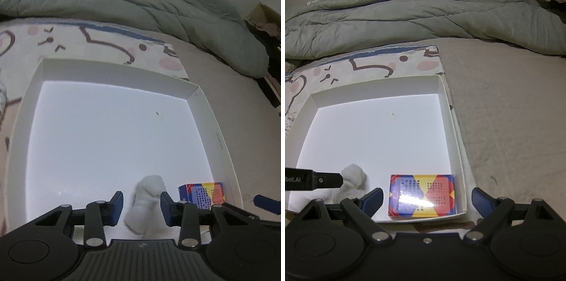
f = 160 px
Question: Distance from camera to the shallow white cardboard box at (218,133): does it exceed 50 cm? Return JSON.
Answer: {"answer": false}

Question: Of the spot at pixel (26,77) and the spot at pixel (152,176), which lies nearer to the camera? Return JSON.
Answer: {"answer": "spot at pixel (152,176)"}

Question: How far off is the spot at pixel (212,168) from whoever took this picture in centimetres? Roughly is fine. Return JSON.
Answer: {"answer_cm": 29}

Question: What's the range from the camera to the spot at pixel (206,143) in centimetres? Roughly is fine. Return JSON.
Answer: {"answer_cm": 30}

Question: I want to know how far the spot at pixel (135,112) is from the shallow white cardboard box at (218,133). Measure in centimetres. Roughly is fine. Return JSON.
Answer: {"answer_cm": 16}

